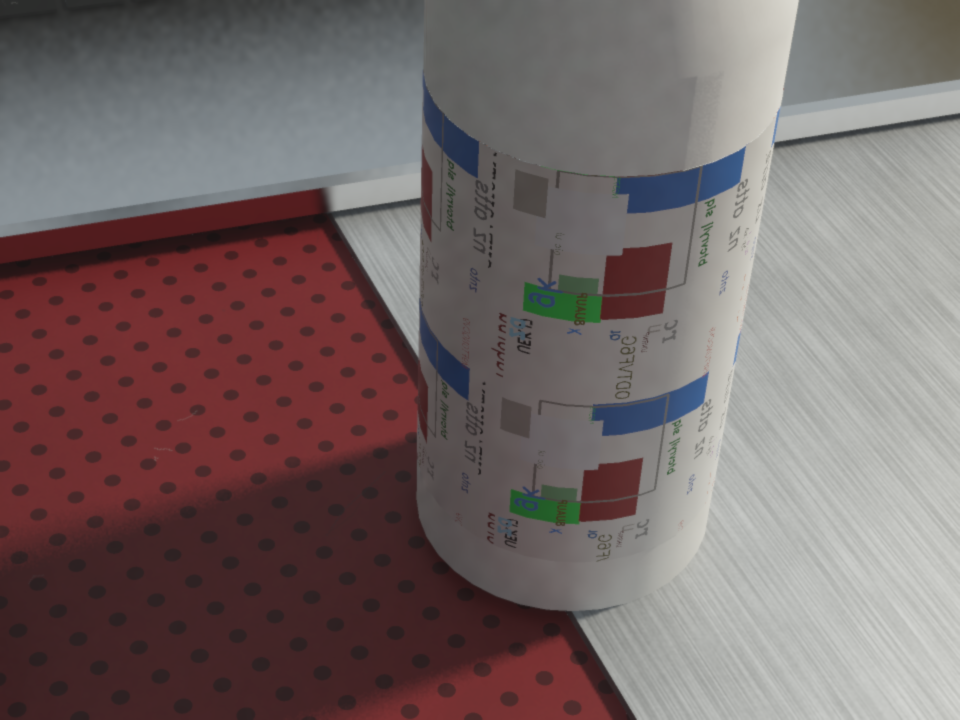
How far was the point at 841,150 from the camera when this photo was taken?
19.26 inches

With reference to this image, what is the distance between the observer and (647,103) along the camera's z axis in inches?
11.12

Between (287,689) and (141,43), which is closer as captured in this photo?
(287,689)

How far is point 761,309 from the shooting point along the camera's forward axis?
438 mm

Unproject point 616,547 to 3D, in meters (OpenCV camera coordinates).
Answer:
(0.027, 0.037, 0.354)

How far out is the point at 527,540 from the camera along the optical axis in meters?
0.35

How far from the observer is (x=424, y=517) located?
37.7cm

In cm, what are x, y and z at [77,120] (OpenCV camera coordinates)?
(-10.5, -6.3, 46.6)

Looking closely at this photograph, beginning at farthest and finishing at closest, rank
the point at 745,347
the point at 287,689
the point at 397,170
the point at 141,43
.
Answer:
the point at 141,43, the point at 397,170, the point at 745,347, the point at 287,689

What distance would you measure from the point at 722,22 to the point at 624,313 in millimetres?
56

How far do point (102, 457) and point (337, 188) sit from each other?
9.9 cm

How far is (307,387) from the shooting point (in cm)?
41.6

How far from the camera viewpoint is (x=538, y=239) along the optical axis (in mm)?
303

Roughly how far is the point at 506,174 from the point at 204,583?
0.404ft

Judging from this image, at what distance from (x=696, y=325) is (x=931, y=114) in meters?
0.21

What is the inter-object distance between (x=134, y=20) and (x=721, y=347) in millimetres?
241

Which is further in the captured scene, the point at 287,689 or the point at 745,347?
the point at 745,347

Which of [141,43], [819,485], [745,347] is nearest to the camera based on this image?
[819,485]

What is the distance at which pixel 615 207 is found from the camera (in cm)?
29.6

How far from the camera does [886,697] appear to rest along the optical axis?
1.153ft

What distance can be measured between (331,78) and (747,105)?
0.21m

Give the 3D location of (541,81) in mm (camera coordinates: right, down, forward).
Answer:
(10, -44, 282)
